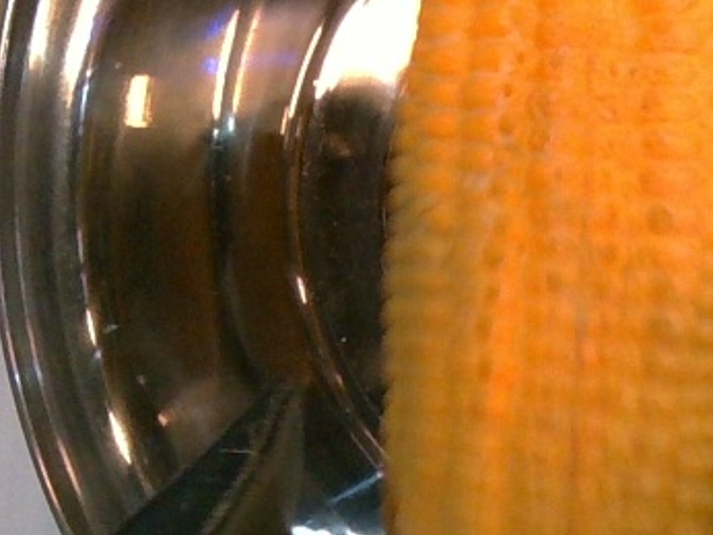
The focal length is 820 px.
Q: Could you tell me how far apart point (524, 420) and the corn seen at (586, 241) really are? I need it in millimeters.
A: 20 millimeters.
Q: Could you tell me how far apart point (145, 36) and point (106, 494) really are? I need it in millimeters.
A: 114 millimeters.
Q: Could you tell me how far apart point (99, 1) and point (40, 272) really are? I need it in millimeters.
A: 68 millimeters.
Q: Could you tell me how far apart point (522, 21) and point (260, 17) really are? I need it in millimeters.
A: 169 millimeters.
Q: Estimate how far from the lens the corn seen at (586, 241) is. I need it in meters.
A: 0.081 meters.
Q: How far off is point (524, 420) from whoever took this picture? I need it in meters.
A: 0.084 meters.
